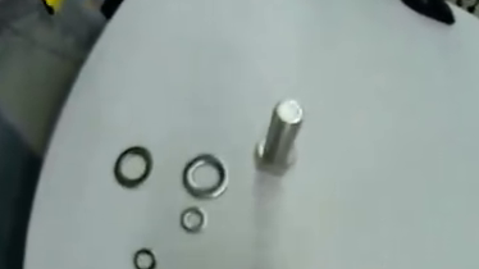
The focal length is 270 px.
Q1. gripper aperture needed for the small washer near 201,192 in centimeters? A rough figure will do. Number only.
A1. 3

Q2. distance camera the small washer near 201,192
(Unit: centimeters) A rough figure will do. Number only.
A2. 20

